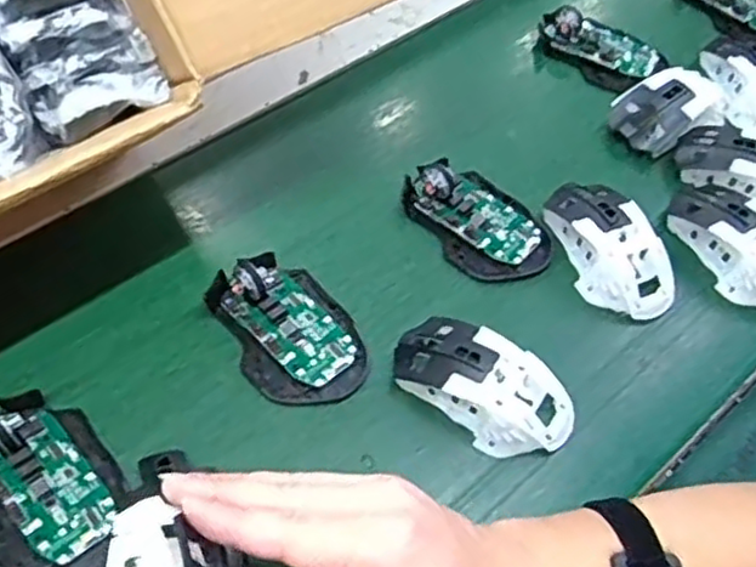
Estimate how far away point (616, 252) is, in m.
0.534
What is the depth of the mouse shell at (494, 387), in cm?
48.6
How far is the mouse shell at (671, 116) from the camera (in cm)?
64.0
